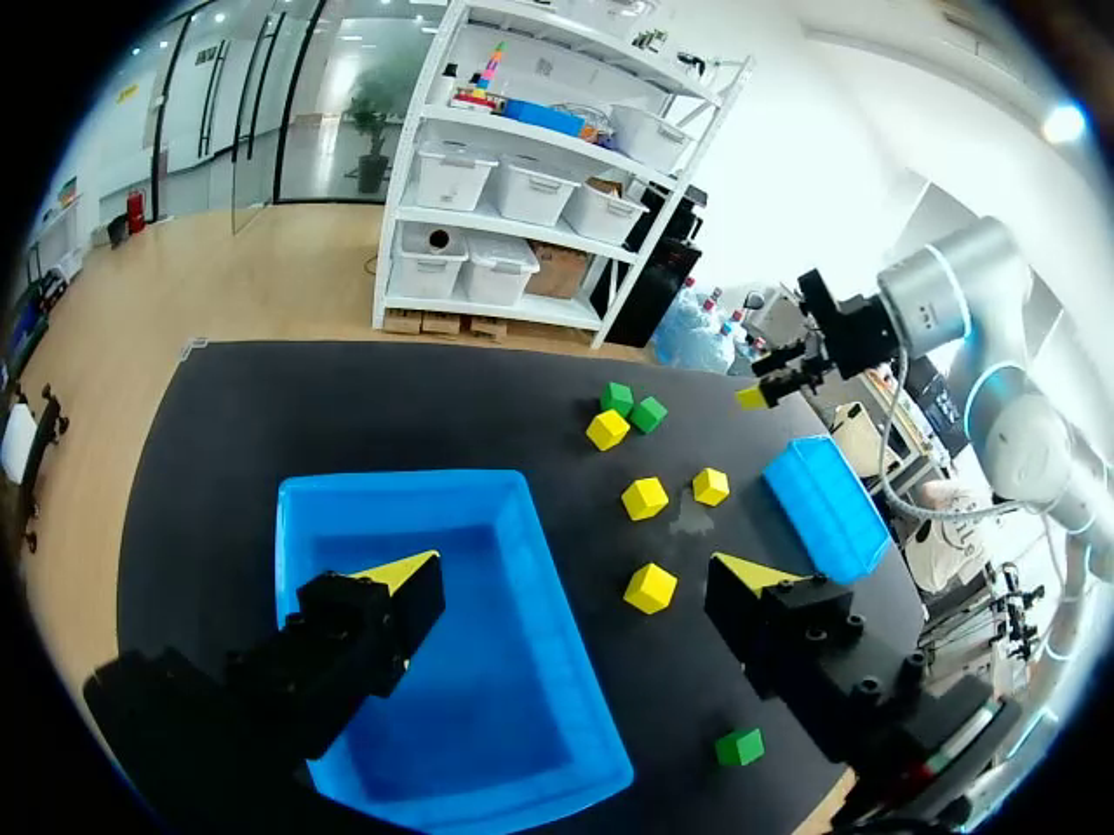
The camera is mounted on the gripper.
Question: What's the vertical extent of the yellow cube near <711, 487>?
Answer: Its top is 2.9 centimeters up.

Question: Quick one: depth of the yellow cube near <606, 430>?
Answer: Around 38.8 centimeters.

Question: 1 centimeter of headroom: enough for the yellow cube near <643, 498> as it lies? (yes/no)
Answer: no

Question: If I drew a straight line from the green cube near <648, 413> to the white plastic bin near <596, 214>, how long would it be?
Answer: ~123.8 centimeters

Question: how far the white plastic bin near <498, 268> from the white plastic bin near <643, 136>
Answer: I get 81.0 centimeters.

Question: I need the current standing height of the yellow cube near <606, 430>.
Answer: Its top is 2.8 centimeters up.

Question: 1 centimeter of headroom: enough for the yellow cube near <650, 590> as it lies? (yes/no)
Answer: no

